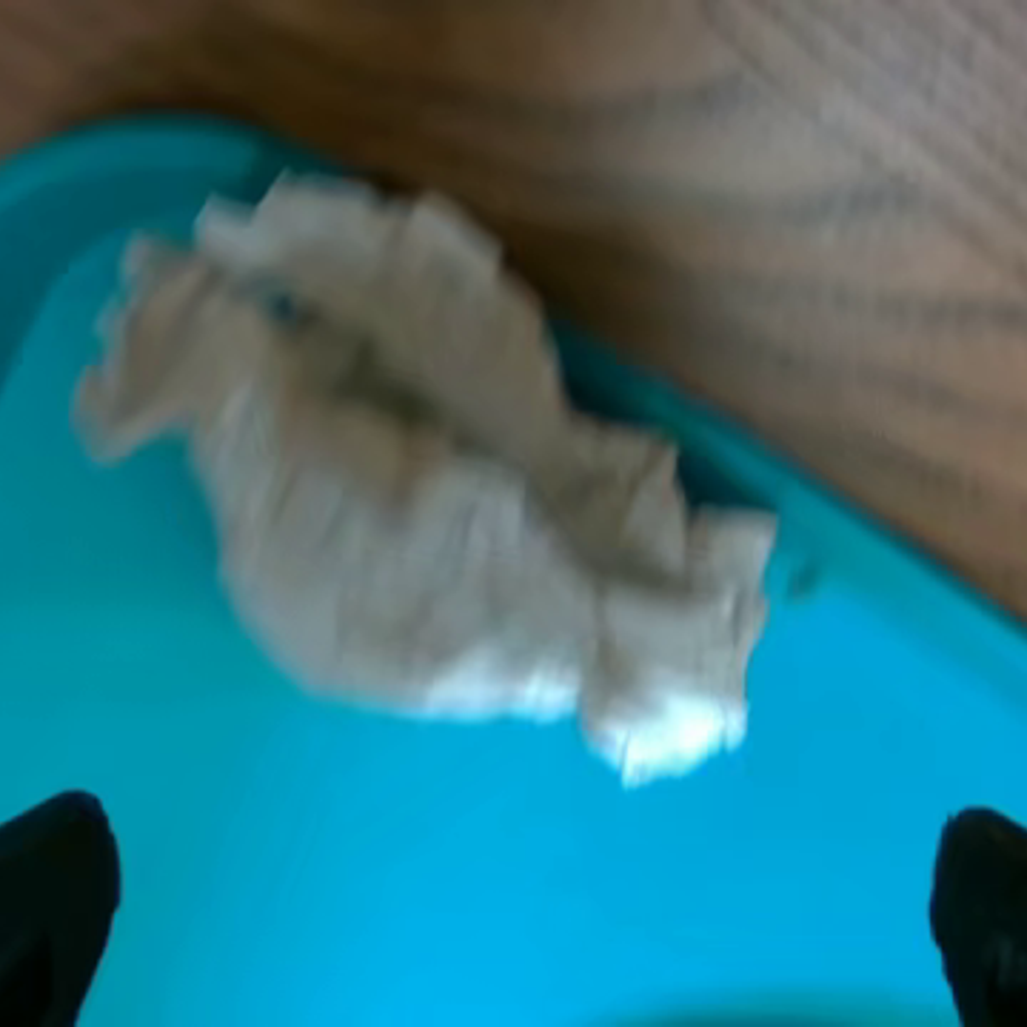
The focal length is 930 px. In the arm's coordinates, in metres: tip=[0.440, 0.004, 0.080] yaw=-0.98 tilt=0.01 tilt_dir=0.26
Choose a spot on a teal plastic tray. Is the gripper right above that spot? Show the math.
Teal plastic tray: pixel (395, 871)
Where the gripper would land: (523, 577)
Offset right in the image: about -0.029 m
Offset up in the image: about -0.093 m
Image right, in the arm's axes = (cos(yaw), sin(yaw)) = (cos(-0.98), sin(-0.98)) = (0.557, -0.830)
Image up, in the arm's axes = (-sin(yaw), cos(yaw)) = (0.830, 0.557)
Move = offset right * image right + offset up * image up = -0.029 * (0.557, -0.830) + (-0.093) * (0.830, 0.557) = (-0.093, -0.028) m
Goal = tip + move = (0.440, 0.004) + (-0.093, -0.028) = (0.347, -0.024) m
Length of the move = sqrt((-0.093)^2 + (-0.028)^2) = 0.097 m
Lined up (within 0.02 m)? 0.097 >= 0.02, so no
